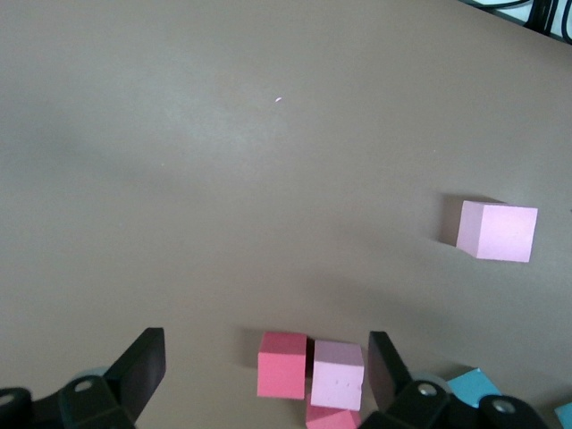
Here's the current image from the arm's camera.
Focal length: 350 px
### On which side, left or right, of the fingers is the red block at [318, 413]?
Right

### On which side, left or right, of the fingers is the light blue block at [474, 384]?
Right

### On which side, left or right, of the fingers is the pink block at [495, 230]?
Right

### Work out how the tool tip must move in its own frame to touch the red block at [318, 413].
Right 1.9 in; down 8.6 in; forward 10.5 in

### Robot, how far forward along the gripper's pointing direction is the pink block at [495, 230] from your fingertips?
Roughly 9.2 in

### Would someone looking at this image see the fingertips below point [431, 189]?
Yes

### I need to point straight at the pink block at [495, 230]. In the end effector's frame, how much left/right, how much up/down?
Right 9.7 in; up 1.1 in

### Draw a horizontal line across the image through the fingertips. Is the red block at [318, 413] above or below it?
Below

